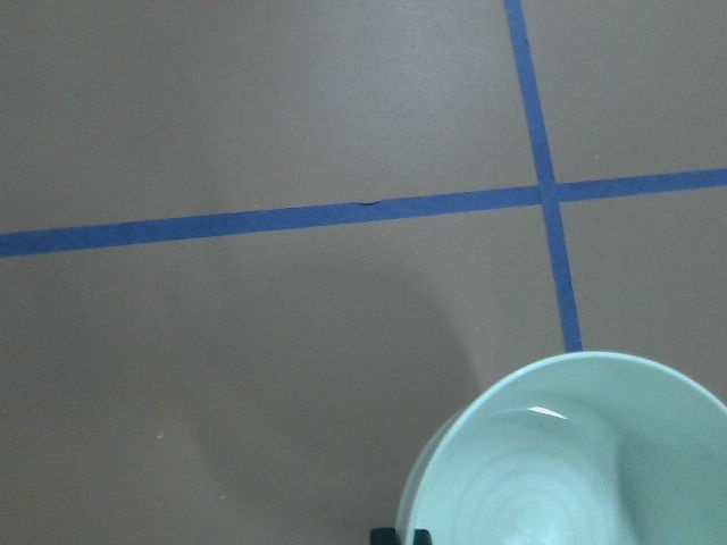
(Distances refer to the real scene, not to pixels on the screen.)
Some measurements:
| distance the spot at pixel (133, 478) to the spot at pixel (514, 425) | 6.5 in |
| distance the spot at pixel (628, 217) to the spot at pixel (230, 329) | 8.3 in |
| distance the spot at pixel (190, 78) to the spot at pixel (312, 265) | 4.1 in |
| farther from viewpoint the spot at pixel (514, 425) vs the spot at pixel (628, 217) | the spot at pixel (628, 217) |
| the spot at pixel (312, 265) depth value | 9.6 in |
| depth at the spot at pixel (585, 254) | 10.6 in |
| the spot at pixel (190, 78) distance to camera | 9.6 in |
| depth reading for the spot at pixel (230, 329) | 9.3 in |
